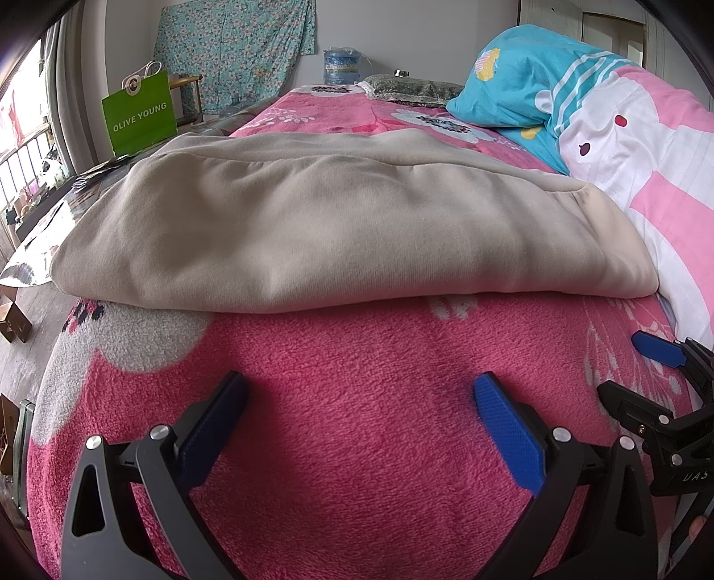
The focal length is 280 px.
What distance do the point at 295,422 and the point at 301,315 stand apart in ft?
0.183

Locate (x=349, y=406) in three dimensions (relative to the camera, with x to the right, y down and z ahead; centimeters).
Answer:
(-0.3, 4.5, 11.3)

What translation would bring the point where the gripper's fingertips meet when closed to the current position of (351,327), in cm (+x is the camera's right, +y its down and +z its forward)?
(-0.2, -2.2, 0.8)

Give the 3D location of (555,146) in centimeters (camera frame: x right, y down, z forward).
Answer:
(54.3, -42.5, 52.3)

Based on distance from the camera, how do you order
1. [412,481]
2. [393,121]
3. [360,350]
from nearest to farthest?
[412,481]
[360,350]
[393,121]

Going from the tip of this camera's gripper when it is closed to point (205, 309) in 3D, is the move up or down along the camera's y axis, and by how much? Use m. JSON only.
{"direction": "up", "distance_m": 0.031}

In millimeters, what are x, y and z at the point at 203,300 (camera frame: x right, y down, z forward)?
(-76, -1, 123)

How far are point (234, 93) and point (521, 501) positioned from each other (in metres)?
3.187

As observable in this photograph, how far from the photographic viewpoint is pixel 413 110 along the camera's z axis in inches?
37.55

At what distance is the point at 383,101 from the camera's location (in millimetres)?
1110

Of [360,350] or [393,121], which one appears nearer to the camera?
[360,350]

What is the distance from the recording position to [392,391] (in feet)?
0.388

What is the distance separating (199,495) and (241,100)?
3.134m

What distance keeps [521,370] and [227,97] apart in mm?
3139

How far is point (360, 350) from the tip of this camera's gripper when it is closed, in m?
0.012

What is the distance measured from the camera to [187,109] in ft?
5.857

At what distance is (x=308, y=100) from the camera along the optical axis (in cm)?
105.1

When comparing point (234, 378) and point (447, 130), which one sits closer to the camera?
point (234, 378)

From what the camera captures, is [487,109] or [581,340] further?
[487,109]

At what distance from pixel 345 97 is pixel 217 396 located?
1.511 meters

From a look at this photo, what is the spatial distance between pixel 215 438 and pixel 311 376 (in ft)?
0.170

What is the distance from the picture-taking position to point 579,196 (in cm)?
23.8

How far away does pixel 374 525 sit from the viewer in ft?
0.263

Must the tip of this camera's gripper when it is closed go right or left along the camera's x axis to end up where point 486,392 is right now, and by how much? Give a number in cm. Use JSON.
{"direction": "right", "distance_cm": 5.7}

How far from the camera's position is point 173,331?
0.122 metres

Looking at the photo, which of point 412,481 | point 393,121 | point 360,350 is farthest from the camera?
point 393,121

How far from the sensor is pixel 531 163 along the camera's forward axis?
51.2 cm
